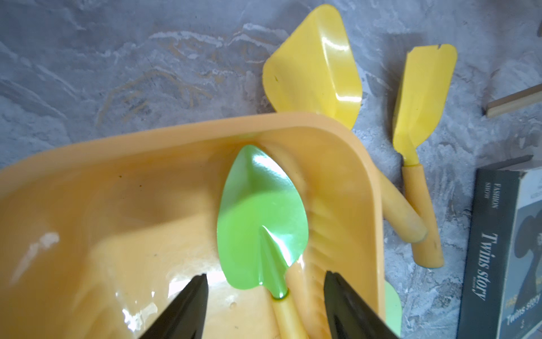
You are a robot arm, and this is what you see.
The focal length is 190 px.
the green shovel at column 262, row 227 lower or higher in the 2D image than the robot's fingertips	higher
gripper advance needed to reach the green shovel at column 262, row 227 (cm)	3.8
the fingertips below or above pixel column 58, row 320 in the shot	above
